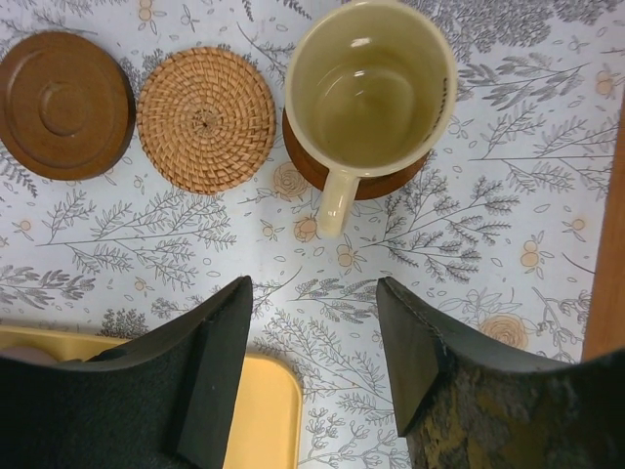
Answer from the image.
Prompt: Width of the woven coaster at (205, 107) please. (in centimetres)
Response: 10.5 cm

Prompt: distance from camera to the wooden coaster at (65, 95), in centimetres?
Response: 28.9 cm

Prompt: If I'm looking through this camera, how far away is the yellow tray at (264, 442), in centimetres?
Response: 31.9 cm

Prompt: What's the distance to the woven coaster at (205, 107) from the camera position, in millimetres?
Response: 283 mm

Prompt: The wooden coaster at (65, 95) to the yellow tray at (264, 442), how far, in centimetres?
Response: 31.9 cm

